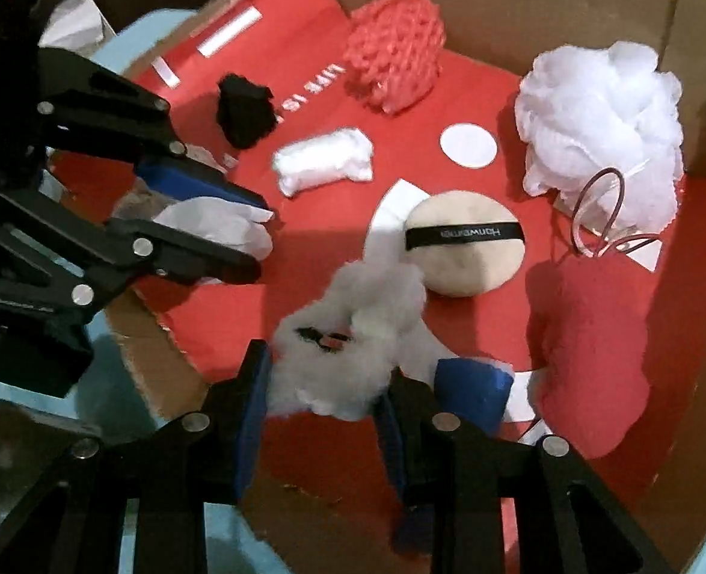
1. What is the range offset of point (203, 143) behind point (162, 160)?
87 millimeters
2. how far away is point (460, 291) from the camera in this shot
142 millimeters
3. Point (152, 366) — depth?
133 millimeters
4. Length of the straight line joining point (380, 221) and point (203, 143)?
135 millimeters
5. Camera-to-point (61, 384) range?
165 millimeters
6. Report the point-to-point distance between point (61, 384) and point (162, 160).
150 millimeters
